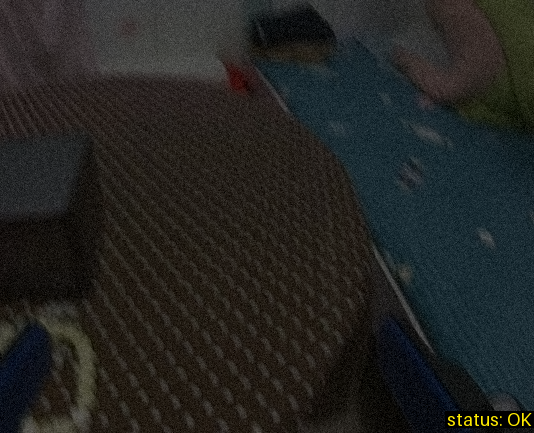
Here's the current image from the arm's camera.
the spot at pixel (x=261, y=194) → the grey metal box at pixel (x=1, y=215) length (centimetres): 20.2
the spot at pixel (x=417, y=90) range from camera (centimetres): 145.7
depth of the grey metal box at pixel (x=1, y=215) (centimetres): 17.9
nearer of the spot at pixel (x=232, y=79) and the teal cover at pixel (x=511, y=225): teal cover at pixel (x=511, y=225)
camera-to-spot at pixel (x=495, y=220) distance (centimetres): 82.6
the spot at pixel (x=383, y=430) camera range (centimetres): 85.5
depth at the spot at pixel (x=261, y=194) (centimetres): 33.0
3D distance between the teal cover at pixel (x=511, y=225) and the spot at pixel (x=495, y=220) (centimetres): 4.9
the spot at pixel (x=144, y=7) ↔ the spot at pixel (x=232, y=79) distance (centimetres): 50.8
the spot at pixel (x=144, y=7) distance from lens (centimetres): 152.5
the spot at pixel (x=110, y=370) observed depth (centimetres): 19.4
